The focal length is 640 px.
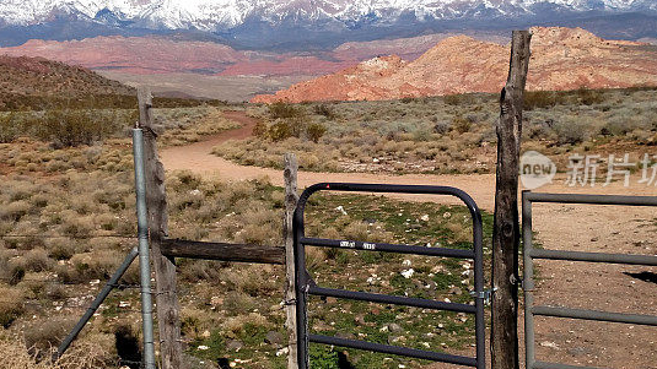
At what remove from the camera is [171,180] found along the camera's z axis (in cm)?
1972

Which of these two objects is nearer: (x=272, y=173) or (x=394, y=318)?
(x=394, y=318)

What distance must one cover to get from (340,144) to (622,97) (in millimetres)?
24711

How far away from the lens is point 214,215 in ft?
50.4

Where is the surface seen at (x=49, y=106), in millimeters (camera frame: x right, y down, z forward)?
(-31562, -8892, 71318)

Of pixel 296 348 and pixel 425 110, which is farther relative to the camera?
pixel 425 110

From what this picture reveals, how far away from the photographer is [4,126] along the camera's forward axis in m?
37.7

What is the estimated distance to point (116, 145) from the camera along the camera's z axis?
32.4 meters

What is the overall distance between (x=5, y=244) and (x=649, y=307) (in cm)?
1141

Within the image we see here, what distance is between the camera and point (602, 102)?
4108cm

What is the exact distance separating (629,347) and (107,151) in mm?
25461

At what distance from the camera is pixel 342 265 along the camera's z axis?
11284mm

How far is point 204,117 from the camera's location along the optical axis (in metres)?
51.9

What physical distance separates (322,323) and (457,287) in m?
2.30

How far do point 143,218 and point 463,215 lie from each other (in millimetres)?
9163

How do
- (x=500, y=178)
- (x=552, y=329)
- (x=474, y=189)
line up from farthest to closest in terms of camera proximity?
1. (x=474, y=189)
2. (x=552, y=329)
3. (x=500, y=178)

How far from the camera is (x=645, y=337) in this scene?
7.76 meters

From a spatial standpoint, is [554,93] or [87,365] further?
[554,93]

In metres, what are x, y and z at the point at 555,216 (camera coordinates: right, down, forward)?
(4.76, 0.67, 13.76)

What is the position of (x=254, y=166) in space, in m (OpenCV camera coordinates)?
(-2.85, -0.71, 24.73)

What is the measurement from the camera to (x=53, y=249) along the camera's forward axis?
12183 millimetres

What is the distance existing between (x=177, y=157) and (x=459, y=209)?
17.4m

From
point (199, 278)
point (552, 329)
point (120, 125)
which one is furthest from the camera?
point (120, 125)
